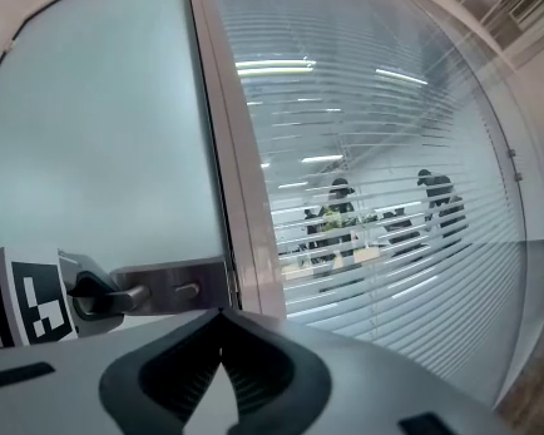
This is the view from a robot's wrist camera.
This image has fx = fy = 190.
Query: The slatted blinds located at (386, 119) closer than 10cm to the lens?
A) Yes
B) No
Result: B) No
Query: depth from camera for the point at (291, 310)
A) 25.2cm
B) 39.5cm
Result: A) 25.2cm
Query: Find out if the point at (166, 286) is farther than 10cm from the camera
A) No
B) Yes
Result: B) Yes
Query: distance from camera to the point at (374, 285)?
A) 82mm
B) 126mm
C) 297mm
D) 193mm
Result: C) 297mm
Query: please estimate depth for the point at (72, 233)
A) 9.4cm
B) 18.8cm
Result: B) 18.8cm
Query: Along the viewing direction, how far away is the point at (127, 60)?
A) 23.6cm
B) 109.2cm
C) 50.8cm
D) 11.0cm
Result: A) 23.6cm
